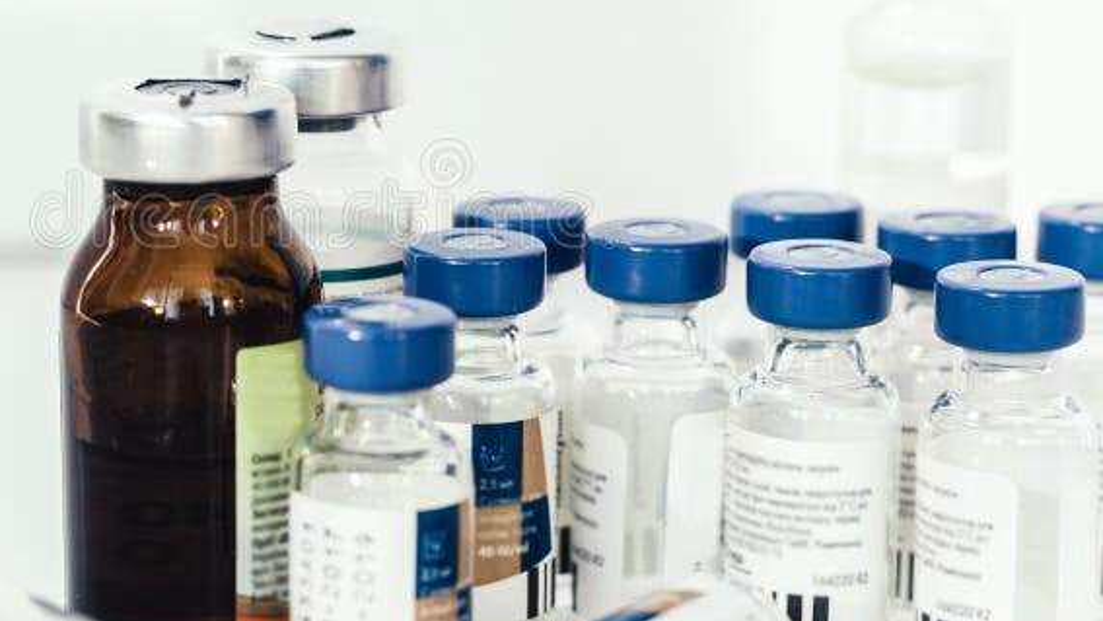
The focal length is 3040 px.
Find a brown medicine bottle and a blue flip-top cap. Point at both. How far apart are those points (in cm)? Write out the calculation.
Brown medicine bottle: at (189, 372), depth ≈ 28.5 cm
Blue flip-top cap: at (380, 343), depth ≈ 27.2 cm
Difference across the image ≈ 1.8 cm
Depth difference = 28.5 - 27.2 = 1.3 cm
Straight-line distance = √(difference across the image² + depth difference²) = √(1.8² + 1.3²) = 2.2 cm
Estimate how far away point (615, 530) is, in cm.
31.0
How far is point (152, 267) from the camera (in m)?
0.287
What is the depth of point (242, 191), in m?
0.288
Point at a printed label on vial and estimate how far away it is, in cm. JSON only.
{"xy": [265, 489], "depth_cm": 29.0}
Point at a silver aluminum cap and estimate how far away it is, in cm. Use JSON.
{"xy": [187, 131], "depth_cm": 28.0}
